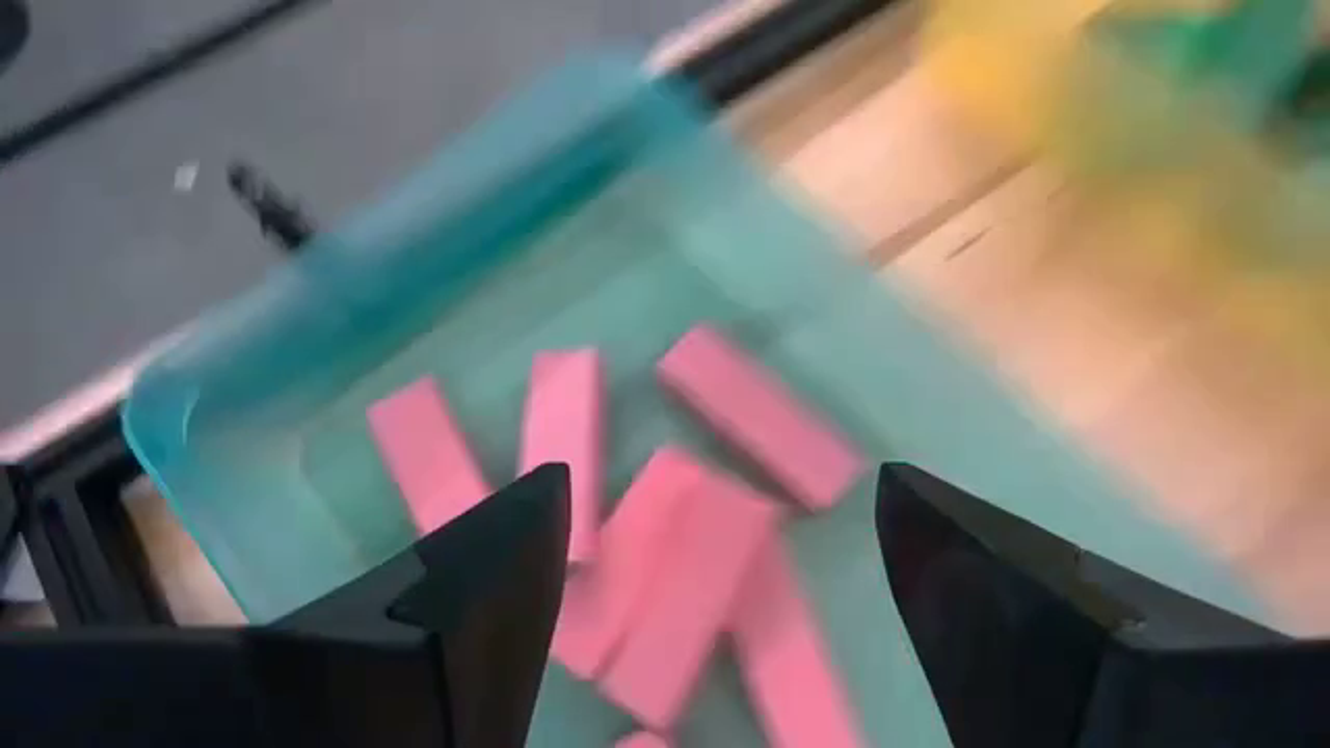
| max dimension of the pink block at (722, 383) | 77 millimetres |
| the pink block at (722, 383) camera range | 240 millimetres |
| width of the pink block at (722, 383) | 27 millimetres |
